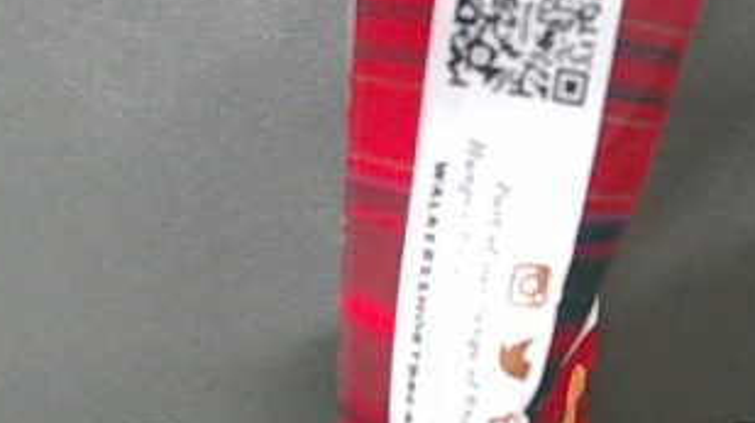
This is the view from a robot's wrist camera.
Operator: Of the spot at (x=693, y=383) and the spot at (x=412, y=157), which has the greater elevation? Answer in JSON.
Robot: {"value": "spot at (x=412, y=157)"}
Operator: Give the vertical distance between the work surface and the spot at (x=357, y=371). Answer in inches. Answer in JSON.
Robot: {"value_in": 3.8}
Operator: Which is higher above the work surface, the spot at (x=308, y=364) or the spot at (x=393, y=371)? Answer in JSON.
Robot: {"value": "spot at (x=393, y=371)"}
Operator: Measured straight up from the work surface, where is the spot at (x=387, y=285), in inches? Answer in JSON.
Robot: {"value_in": 3.9}
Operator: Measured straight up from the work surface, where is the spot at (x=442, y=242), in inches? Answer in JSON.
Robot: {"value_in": 3.9}
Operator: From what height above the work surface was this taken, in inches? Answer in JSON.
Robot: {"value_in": 7.9}
